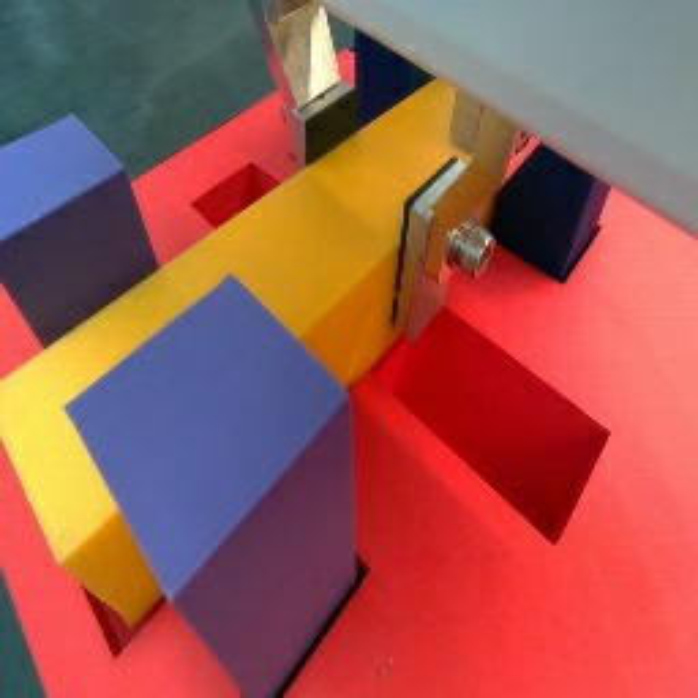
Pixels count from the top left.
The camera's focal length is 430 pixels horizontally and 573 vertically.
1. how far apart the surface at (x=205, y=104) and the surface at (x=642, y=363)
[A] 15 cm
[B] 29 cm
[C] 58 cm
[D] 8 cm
B
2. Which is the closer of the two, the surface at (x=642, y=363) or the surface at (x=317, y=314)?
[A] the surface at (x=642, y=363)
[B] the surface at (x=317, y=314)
B
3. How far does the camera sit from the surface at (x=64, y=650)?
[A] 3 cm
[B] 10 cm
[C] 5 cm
B
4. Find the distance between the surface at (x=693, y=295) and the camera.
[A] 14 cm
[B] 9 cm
A
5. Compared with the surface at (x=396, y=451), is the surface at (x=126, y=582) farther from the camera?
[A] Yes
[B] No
B
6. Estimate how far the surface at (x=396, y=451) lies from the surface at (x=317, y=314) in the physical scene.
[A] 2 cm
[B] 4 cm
B
